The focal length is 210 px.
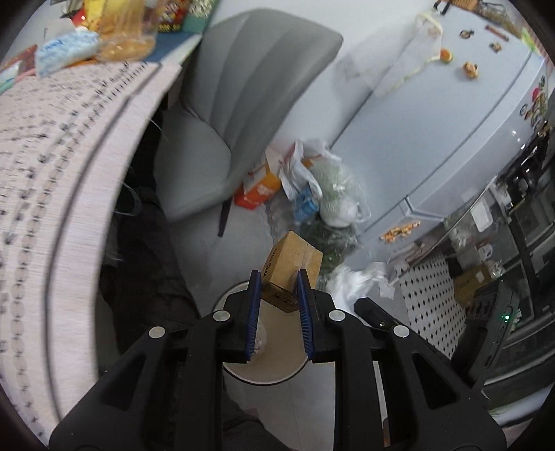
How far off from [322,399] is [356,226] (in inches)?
32.77

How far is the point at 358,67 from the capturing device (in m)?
0.65

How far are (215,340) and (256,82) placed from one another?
0.61 m

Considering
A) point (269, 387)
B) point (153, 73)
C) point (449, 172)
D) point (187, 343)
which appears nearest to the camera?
point (187, 343)

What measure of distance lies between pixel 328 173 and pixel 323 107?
0.34 metres

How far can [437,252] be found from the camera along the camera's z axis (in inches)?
47.72

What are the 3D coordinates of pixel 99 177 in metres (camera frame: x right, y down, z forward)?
(-0.133, -0.034, 0.117)

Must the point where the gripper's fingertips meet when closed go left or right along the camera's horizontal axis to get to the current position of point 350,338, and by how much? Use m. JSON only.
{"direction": "right", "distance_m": 0.025}

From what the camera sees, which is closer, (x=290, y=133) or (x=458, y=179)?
(x=458, y=179)

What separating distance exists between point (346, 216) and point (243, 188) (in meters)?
0.52

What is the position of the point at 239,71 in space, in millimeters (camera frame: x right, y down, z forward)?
(-112, -457, 522)

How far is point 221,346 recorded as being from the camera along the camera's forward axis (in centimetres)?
6.4

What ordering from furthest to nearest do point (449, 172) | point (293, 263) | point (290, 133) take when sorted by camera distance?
1. point (290, 133)
2. point (449, 172)
3. point (293, 263)

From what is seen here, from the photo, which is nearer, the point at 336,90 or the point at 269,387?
the point at 269,387

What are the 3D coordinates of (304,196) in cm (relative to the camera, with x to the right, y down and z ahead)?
(11.0, -10.5, 86.0)

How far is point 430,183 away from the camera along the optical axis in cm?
57.4

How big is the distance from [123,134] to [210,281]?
0.76 meters

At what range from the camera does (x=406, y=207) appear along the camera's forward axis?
66.6cm

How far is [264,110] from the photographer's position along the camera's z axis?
443 mm

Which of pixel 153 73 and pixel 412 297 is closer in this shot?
pixel 153 73

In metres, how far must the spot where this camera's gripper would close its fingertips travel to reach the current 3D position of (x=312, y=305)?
0.05

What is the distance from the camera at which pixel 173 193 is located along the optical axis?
46.8 centimetres

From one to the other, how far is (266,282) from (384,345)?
8.1 cm

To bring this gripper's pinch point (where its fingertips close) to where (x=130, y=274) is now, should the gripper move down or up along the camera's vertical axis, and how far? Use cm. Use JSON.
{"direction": "down", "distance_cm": 4.4}

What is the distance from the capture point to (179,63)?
0.880ft

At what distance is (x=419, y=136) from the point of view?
59.1 centimetres

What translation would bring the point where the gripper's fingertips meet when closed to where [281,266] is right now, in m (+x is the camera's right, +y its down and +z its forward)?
(0.003, -0.007, 0.005)
